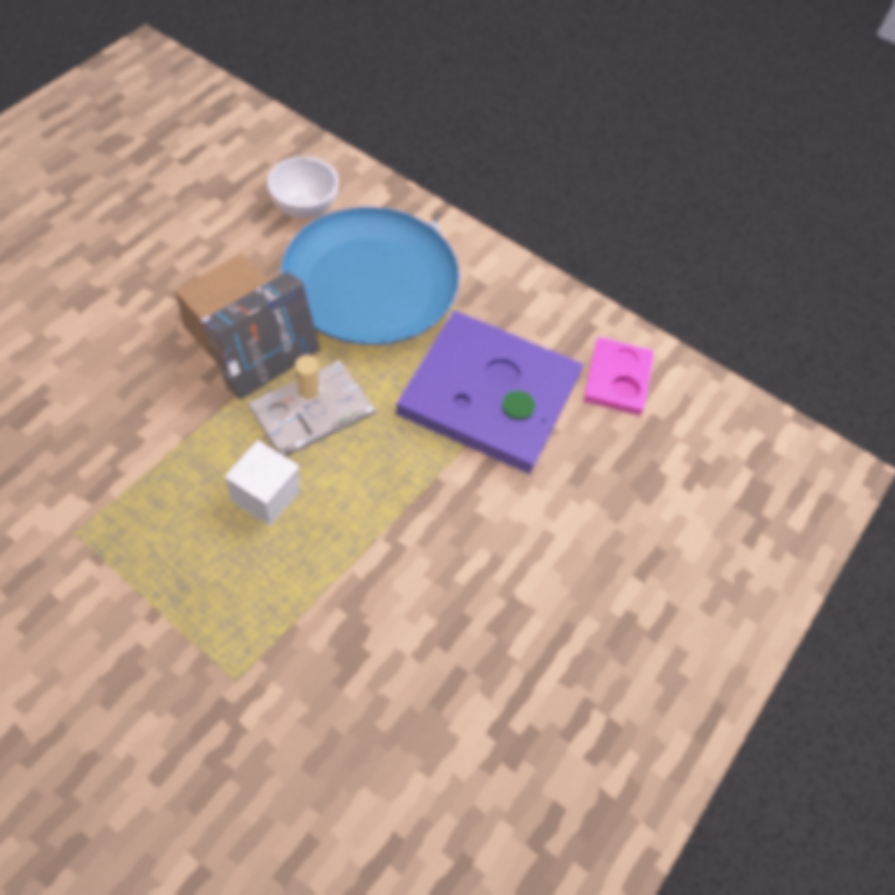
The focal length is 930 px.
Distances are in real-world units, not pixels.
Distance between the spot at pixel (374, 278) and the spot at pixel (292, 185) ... 0.175m
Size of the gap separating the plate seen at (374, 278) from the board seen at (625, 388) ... 0.166m
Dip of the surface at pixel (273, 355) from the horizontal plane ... 74°
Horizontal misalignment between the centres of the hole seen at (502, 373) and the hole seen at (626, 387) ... 0.137m
